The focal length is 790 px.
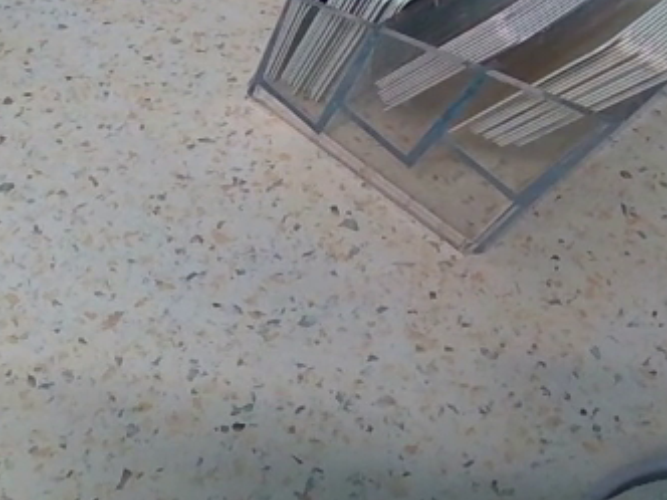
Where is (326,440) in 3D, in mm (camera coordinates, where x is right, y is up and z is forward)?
(-2, -44, 184)

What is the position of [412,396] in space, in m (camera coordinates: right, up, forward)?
(0.019, -0.036, 0.193)

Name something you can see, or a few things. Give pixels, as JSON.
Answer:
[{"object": "clear tiered rack", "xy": [370, 151]}]

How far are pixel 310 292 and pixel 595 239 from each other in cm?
8.6

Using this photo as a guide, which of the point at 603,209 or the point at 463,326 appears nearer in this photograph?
the point at 463,326

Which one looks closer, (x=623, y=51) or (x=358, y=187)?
(x=623, y=51)

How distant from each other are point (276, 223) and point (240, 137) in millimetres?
37

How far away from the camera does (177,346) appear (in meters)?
0.197

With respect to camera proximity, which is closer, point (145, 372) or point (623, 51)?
point (623, 51)

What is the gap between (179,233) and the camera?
22.0 cm

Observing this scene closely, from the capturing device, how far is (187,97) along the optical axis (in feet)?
0.838

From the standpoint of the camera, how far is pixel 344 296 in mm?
210

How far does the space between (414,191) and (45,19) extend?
14.8cm

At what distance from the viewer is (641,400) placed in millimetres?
197

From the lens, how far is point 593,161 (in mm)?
250

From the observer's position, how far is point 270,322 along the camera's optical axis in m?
0.204

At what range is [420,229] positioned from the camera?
22.7 cm

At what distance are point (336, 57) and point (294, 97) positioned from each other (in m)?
0.029
